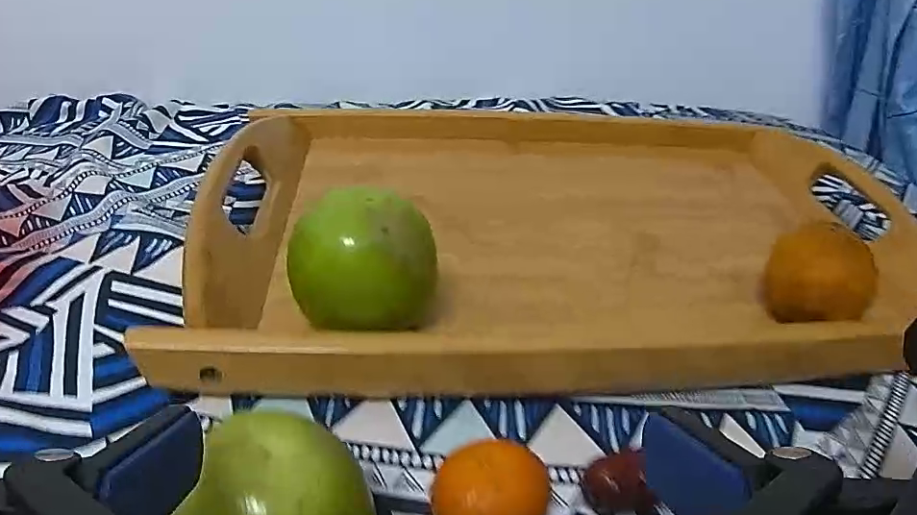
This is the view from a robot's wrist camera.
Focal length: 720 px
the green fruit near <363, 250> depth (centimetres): 24.6
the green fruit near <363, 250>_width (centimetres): 5.4
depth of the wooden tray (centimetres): 34.2
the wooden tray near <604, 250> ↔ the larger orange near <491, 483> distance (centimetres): 17.5
